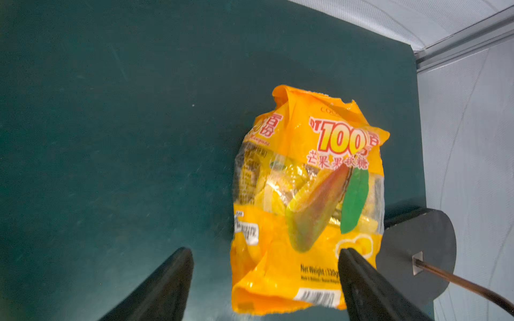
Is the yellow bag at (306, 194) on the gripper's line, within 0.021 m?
no

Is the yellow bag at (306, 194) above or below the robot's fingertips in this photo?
above

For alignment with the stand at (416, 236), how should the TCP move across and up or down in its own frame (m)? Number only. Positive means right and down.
(0.22, 0.12)

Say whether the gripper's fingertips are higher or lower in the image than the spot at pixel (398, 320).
higher

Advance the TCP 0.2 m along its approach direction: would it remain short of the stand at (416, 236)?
no

